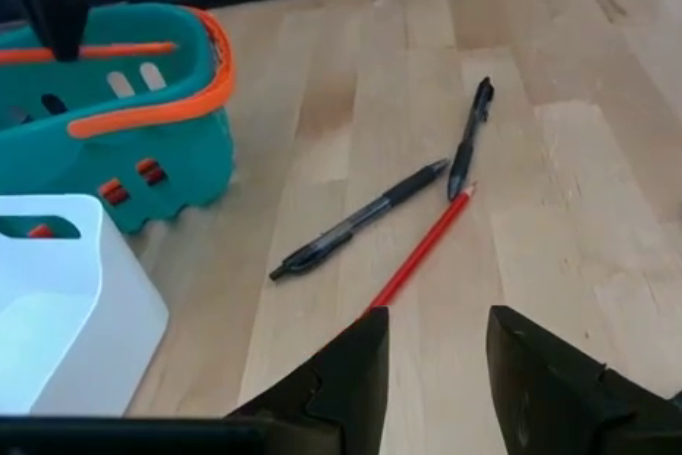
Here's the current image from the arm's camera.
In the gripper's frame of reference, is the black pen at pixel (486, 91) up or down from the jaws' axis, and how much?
Up 4.2 cm.

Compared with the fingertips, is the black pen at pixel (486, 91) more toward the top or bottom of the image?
Top.

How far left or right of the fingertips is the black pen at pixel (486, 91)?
Right 5.9 cm.

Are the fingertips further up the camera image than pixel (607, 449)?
Yes.

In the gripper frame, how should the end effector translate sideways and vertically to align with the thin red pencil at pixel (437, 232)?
Right 1.4 cm and down 3.7 cm.

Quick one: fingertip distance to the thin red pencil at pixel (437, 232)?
18.5 cm.

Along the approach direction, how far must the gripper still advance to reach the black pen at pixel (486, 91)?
29.8 cm.

